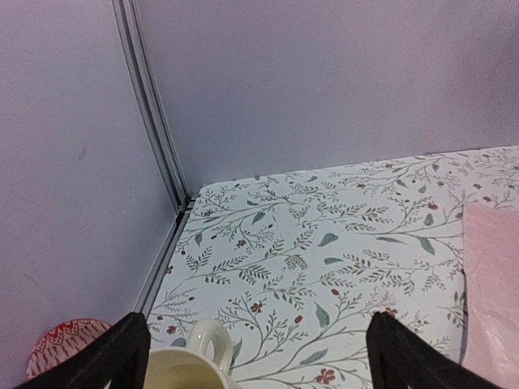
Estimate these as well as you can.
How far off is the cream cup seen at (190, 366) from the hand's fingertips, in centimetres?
11.5 centimetres
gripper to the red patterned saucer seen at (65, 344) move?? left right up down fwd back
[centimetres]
18.5 centimetres to the left; 13.0 centimetres down; 4.7 centimetres forward
